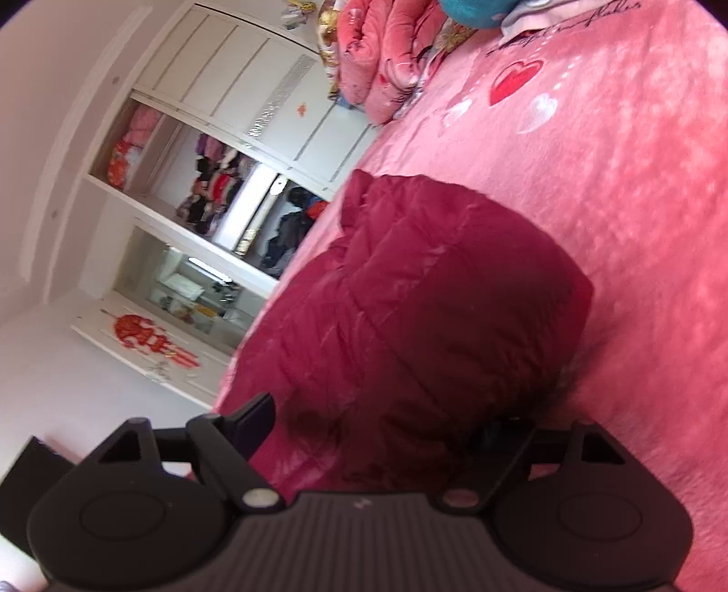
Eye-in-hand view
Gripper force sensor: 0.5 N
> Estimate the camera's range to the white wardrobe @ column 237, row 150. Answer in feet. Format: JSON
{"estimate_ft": 6.6}
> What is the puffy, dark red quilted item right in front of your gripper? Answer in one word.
Jacket
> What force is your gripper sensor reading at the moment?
0.5 N
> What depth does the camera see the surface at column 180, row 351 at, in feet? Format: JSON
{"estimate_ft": 8.4}
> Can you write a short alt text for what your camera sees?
A black gripper reaches toward a dark red padded garment on a pink bed, with a white wardrobe behind.
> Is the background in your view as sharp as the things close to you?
No, the background is somewhat soft and blurry.
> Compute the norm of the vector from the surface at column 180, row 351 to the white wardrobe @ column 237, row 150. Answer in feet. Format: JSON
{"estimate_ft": 5.5}
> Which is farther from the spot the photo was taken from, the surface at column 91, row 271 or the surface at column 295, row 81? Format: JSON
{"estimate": "surface at column 91, row 271"}
